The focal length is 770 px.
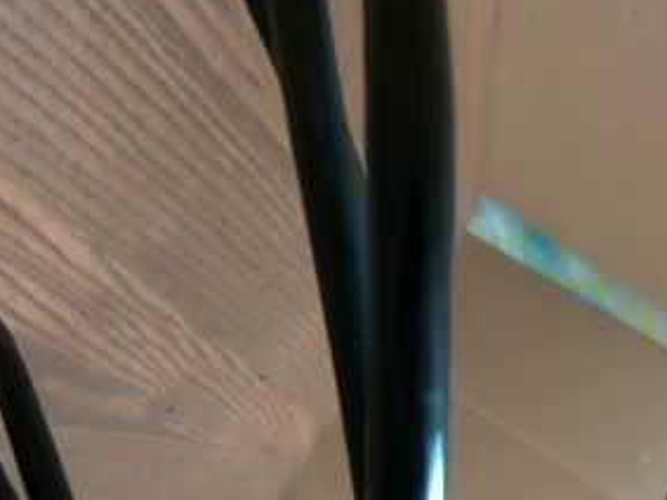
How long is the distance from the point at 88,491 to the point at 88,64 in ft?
1.040

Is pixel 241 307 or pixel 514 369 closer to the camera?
pixel 241 307

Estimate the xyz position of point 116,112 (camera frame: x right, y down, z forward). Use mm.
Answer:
(-90, -57, 334)

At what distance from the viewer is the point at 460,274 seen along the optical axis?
1.093 metres

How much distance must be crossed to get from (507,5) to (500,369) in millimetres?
531

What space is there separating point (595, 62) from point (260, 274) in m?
0.346

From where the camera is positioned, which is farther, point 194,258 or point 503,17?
point 503,17

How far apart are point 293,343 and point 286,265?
0.141m

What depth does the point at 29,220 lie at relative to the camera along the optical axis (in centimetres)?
32.7

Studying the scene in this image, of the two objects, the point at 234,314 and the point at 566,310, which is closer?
the point at 234,314

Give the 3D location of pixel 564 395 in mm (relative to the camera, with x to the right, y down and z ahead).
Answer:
(315, 198, 1012)

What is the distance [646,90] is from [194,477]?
1.700 ft

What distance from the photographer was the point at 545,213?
99.1cm

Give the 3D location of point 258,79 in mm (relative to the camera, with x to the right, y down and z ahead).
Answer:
(-38, -89, 412)

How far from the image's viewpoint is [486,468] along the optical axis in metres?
0.992

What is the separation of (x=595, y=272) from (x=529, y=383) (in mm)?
182

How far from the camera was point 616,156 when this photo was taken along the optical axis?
2.487 ft

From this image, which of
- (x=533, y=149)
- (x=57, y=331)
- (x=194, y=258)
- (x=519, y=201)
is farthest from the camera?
(x=519, y=201)

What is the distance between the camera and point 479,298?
107.7 centimetres

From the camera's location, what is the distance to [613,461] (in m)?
0.973

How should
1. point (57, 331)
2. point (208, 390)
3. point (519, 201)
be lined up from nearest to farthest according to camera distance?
point (57, 331) < point (208, 390) < point (519, 201)

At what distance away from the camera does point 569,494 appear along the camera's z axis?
3.173 ft

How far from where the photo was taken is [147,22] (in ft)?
1.051
